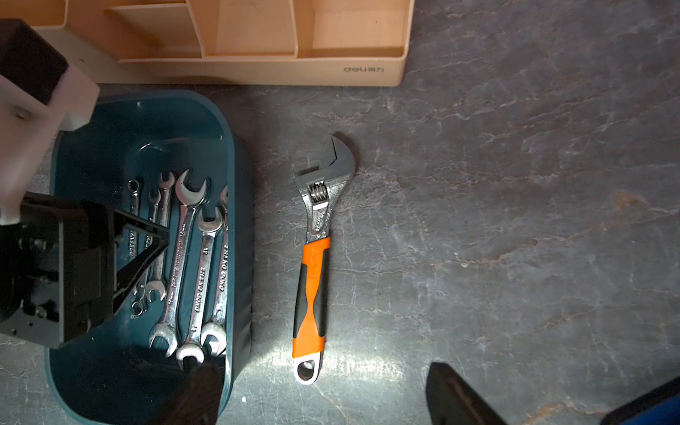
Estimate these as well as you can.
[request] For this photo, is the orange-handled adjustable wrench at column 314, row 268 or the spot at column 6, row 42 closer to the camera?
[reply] The spot at column 6, row 42.
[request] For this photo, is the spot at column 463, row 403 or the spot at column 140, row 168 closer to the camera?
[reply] The spot at column 463, row 403.
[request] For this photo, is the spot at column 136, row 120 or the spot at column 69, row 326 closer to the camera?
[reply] The spot at column 69, row 326.
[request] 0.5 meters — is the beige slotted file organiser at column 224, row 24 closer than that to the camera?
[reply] Yes.
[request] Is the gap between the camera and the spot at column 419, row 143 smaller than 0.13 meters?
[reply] No.
